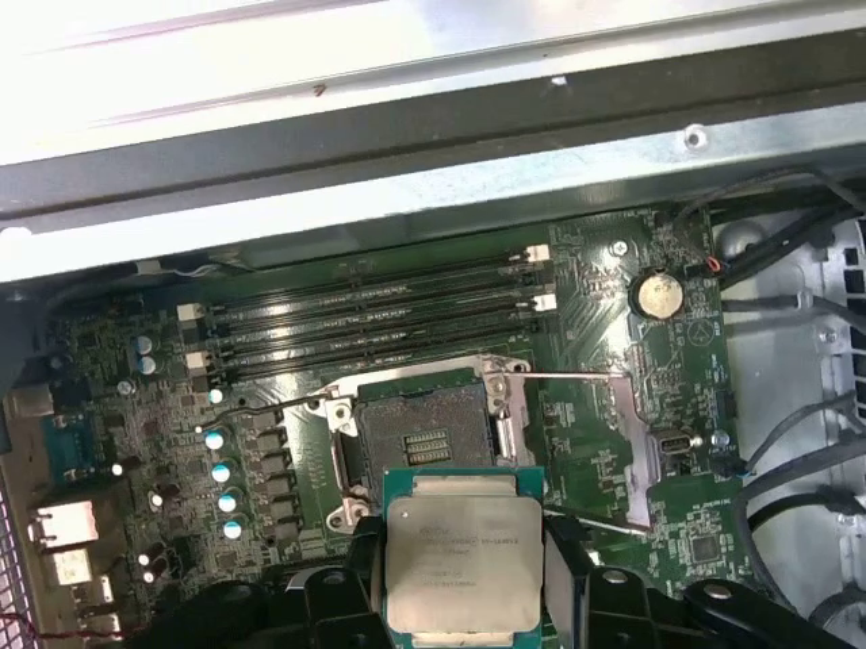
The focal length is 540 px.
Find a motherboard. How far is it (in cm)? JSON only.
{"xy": [248, 404], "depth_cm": 24.4}
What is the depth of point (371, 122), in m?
0.088
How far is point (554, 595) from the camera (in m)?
0.134
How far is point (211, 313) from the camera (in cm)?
23.3
